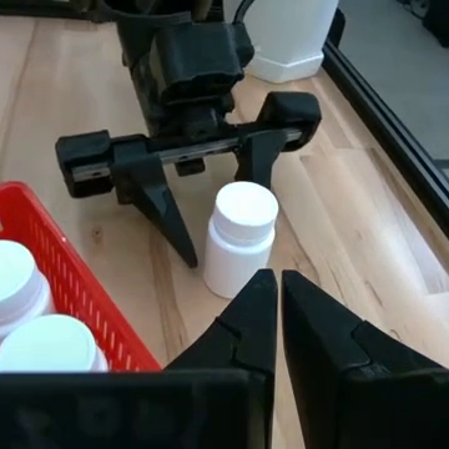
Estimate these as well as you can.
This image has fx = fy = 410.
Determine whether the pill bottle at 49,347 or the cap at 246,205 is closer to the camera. The pill bottle is the nearer one.
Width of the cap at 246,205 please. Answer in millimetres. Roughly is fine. It measures about 34 mm.
